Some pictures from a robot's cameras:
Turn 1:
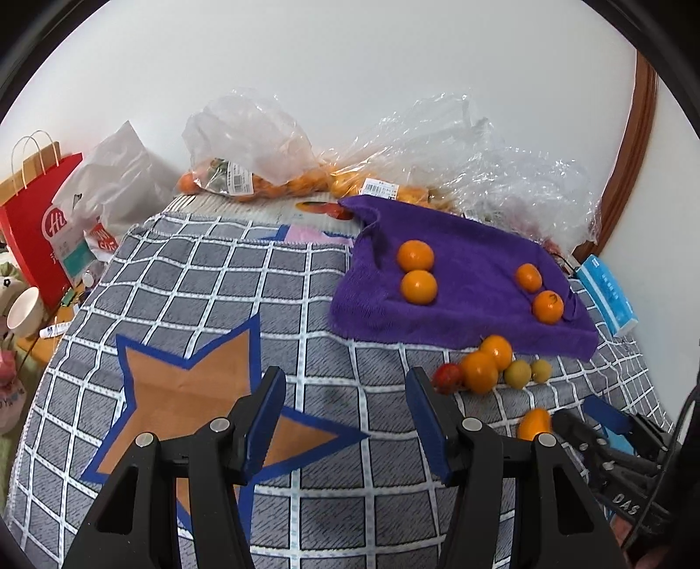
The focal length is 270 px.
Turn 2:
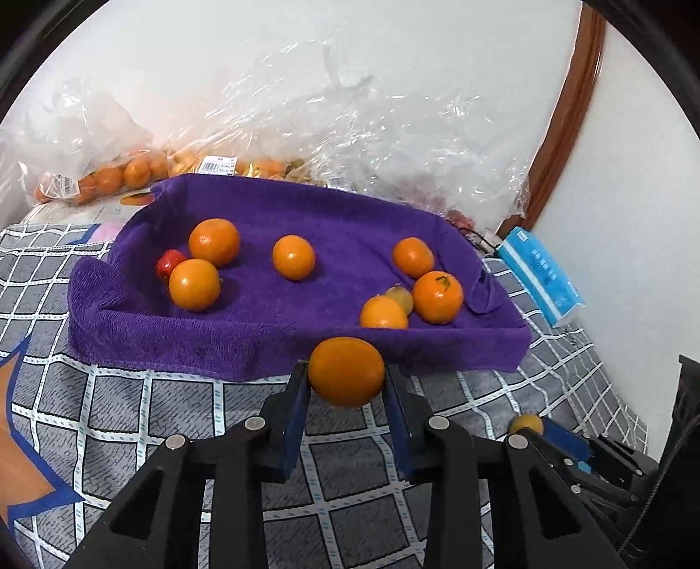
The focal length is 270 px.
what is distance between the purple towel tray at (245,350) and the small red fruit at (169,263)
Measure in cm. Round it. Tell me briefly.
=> Close to 9cm.
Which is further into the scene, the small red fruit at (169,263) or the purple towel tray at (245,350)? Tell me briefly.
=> The small red fruit, it's more distant.
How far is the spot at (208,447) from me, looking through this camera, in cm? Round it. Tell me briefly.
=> Roughly 7cm from the viewpoint.
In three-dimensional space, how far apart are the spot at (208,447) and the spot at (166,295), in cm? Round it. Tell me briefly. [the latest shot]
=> Somewhere around 13cm.
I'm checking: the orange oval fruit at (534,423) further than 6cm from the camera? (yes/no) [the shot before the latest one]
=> yes
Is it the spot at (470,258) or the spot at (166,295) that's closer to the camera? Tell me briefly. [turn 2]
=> That's the spot at (166,295).
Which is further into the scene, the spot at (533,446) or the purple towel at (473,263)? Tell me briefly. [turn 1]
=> The purple towel at (473,263) is farther.
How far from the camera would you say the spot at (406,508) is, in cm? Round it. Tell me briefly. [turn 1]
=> Its depth is about 12cm.
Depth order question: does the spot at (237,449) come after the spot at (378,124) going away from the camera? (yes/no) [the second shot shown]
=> no
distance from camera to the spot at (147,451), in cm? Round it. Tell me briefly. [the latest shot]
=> Its depth is about 9cm.
